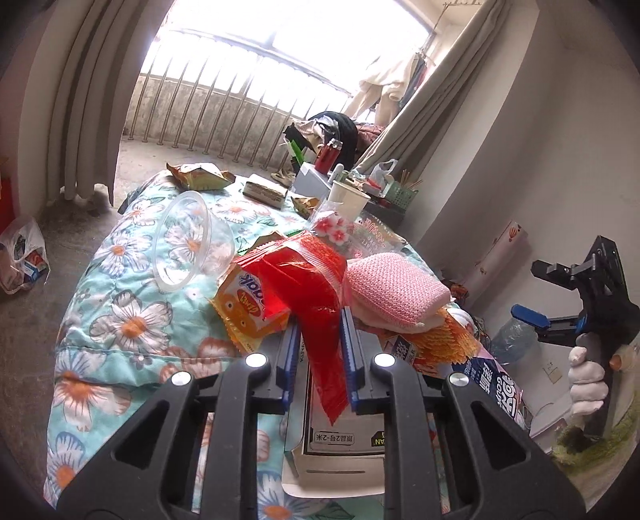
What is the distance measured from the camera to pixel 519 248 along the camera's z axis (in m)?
1.253

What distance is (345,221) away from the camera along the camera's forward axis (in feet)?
0.984

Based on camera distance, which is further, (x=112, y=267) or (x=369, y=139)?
(x=369, y=139)

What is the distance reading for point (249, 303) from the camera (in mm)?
187

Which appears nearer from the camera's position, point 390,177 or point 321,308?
point 321,308

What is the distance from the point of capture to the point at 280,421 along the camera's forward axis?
0.150m

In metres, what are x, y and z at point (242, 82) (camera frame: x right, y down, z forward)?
(-0.677, -1.466, 1.626)

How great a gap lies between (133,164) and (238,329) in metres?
1.736

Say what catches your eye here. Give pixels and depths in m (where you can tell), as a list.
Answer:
- orange snack packet (239, 308): 0.188 m
- pink sponge (394, 289): 0.188 m
- red plastic wrapper (308, 280): 0.118 m
- white carton (343, 433): 0.135 m
- clear plastic cup (192, 239)
- plastic bag (22, 256)

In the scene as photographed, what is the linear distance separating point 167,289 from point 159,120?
7.203 feet

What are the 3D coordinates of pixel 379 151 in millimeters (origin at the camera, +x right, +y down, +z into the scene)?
(345, -629, 1370)

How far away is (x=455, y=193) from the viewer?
126.8 cm

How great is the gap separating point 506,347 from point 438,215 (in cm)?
95.6

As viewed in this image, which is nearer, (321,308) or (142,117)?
(321,308)

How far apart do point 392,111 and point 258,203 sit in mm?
1937

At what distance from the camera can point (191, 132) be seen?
1740 millimetres

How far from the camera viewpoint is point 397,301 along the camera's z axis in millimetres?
180

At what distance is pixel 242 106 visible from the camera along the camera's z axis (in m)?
1.776
